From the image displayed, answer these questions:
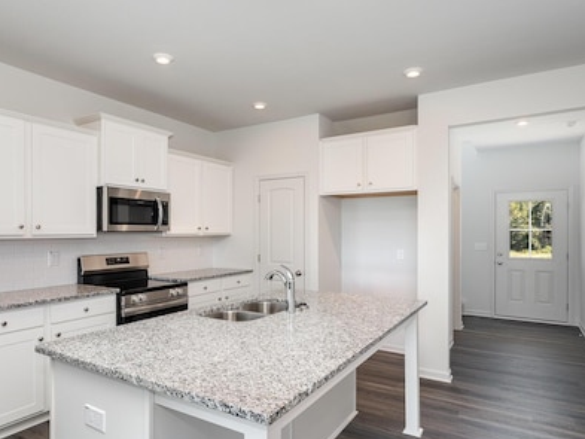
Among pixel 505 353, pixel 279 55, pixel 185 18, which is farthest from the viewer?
pixel 505 353

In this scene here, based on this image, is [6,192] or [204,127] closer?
[6,192]

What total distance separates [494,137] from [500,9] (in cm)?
352

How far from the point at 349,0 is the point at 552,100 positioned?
209cm

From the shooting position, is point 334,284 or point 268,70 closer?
point 268,70

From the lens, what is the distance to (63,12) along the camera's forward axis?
2377mm

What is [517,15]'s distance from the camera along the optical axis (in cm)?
264

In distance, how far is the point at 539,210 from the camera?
639cm

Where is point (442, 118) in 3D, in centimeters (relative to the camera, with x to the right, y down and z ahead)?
(135, -92, 392)

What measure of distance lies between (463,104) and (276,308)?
2.54 meters

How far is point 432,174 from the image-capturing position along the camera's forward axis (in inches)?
155

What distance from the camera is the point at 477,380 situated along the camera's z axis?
3826mm

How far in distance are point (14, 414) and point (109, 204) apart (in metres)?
1.72

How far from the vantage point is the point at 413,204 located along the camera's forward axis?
469 centimetres

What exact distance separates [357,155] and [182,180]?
6.20 ft

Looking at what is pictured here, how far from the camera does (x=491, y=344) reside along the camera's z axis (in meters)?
5.06

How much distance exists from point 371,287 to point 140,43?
3484 millimetres

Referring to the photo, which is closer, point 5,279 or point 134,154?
point 5,279

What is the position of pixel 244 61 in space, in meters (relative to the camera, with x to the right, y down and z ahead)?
(-0.38, -1.21, 3.19)

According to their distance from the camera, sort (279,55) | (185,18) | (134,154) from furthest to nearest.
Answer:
(134,154) > (279,55) > (185,18)

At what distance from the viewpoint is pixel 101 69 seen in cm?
320

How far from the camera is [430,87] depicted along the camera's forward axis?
382 centimetres

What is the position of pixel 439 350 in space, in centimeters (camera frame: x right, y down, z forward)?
(134, 122, 384)
